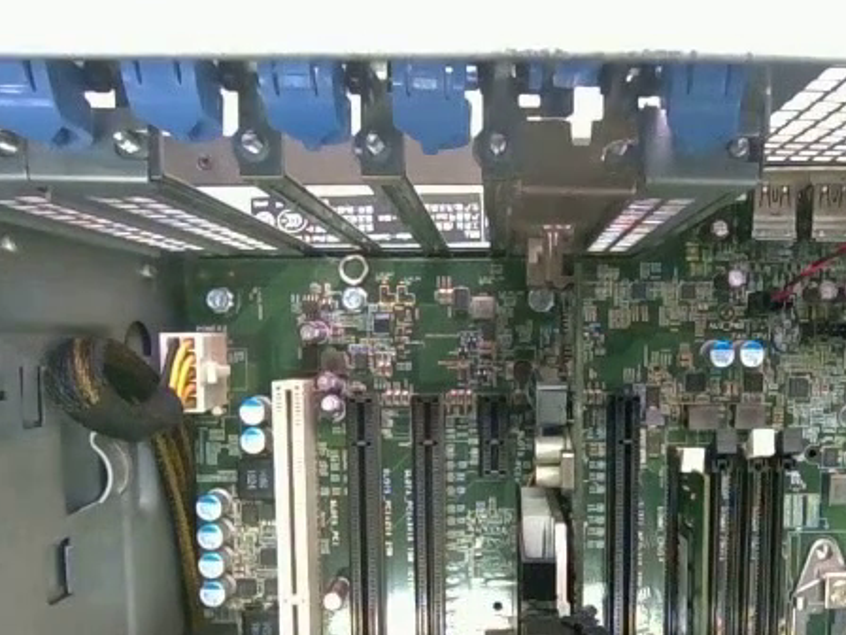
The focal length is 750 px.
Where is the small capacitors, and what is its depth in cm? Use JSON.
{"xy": [214, 541], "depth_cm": 22.7}
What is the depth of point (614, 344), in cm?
23.5
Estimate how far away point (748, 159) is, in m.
0.124
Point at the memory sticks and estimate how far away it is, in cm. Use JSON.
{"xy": [699, 577], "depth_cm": 23.9}
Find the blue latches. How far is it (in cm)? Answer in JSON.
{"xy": [435, 104], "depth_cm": 11.2}
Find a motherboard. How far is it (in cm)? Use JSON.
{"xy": [493, 435], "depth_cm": 23.4}
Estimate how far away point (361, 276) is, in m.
0.230
